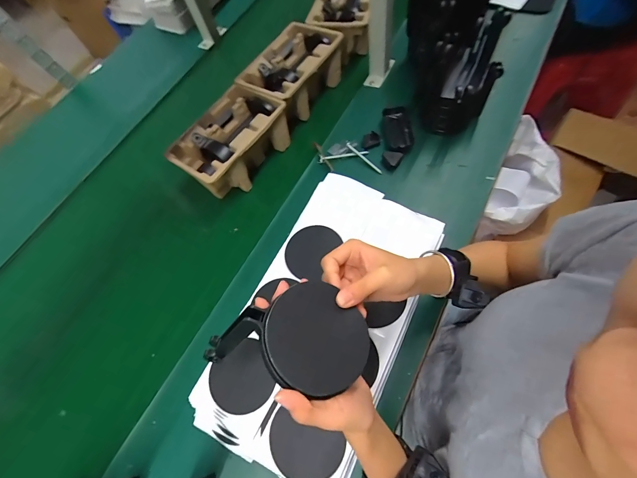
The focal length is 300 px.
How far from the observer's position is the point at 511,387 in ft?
0.86

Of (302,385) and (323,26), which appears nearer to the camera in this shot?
(302,385)

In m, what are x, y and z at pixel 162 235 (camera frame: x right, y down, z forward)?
(-0.347, -0.008, 0.666)

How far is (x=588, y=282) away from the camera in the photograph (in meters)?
0.24

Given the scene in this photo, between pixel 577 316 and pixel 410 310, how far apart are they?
203 mm

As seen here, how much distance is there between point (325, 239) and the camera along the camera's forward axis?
48.1cm

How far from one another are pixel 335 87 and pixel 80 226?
0.64m

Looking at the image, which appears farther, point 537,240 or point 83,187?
point 83,187

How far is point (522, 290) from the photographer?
0.30 metres

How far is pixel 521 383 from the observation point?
25.7cm

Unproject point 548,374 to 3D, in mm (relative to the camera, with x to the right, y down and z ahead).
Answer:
(183, 108, 239)

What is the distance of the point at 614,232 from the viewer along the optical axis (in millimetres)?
245

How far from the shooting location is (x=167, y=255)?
2.207 feet

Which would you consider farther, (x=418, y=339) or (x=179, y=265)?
(x=179, y=265)

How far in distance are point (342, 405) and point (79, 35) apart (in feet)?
9.38

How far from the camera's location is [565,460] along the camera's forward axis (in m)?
0.20

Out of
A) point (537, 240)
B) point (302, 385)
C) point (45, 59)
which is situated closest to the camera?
point (302, 385)

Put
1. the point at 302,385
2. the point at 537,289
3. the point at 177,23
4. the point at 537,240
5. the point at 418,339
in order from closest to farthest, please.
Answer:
the point at 302,385 < the point at 537,289 < the point at 537,240 < the point at 418,339 < the point at 177,23

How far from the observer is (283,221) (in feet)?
1.85

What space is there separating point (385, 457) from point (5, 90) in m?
2.17

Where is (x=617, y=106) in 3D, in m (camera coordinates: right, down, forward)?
(1.027, -0.454, 1.032)

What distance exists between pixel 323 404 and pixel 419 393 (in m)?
0.33

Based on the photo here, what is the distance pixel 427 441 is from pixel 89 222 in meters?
0.75
